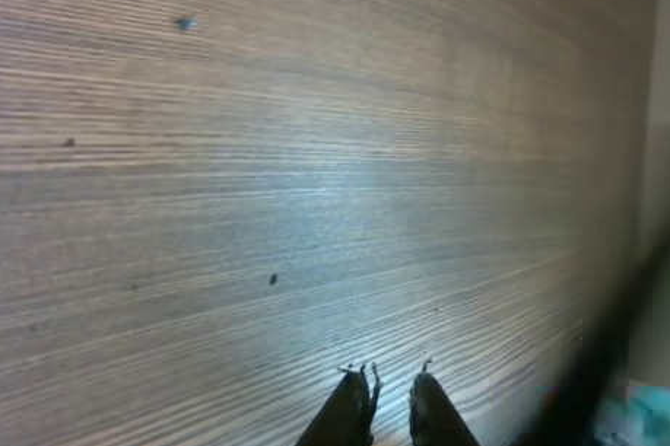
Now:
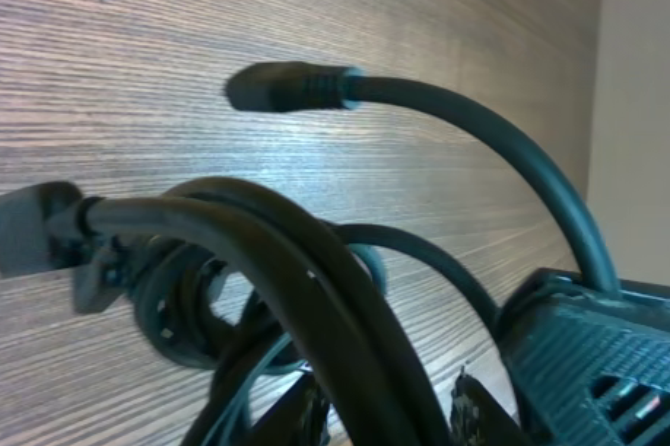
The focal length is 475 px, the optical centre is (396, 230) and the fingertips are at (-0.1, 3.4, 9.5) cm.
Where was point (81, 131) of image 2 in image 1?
[159, 152]
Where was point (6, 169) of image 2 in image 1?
[94, 186]
